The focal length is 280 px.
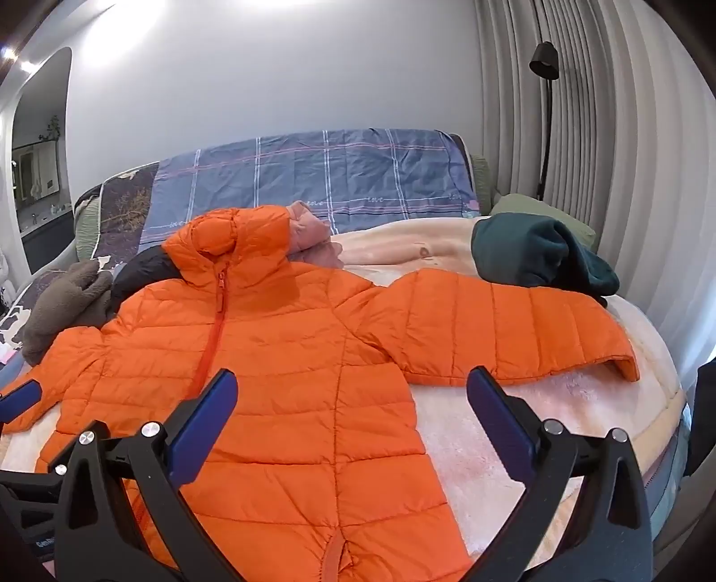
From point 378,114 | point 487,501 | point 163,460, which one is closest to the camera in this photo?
point 163,460

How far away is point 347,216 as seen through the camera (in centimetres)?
104.8

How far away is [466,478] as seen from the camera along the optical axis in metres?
0.18

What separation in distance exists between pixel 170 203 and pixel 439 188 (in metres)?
1.19

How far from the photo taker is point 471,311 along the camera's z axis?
0.33 meters

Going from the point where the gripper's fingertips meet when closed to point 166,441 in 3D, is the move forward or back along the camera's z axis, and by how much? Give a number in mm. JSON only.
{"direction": "back", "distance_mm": 72}

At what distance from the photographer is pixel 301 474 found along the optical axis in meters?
0.19

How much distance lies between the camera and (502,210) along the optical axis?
42.09 inches

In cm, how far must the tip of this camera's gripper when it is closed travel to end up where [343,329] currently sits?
22.2

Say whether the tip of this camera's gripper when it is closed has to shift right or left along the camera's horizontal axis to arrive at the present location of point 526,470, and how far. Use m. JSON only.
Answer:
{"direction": "right", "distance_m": 0.048}

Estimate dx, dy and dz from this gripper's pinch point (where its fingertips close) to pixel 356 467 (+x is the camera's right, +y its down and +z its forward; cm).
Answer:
(-0.1, 10.7, 6.4)

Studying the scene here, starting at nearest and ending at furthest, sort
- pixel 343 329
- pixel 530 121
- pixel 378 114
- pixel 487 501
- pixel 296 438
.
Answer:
pixel 487 501 → pixel 296 438 → pixel 343 329 → pixel 530 121 → pixel 378 114

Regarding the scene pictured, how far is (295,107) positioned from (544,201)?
1.24 meters

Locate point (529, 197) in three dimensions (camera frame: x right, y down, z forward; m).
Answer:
(0.757, -0.413, 0.979)

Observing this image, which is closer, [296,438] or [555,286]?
[296,438]

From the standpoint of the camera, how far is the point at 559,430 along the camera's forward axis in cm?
5.7

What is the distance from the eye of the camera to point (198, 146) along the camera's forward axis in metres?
1.06

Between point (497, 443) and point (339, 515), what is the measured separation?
0.485 ft

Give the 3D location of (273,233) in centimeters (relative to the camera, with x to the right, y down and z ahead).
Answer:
(-13.1, -9.3, 41.8)

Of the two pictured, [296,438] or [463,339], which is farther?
[463,339]

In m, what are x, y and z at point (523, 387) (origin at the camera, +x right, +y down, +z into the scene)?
(0.183, 0.104, 0.248)

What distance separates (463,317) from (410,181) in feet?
3.02

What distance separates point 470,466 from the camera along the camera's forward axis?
0.605ft

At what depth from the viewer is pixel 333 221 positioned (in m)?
1.04

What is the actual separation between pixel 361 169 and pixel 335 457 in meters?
1.09

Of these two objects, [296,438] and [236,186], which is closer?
[296,438]

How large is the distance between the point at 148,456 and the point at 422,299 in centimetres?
32.9
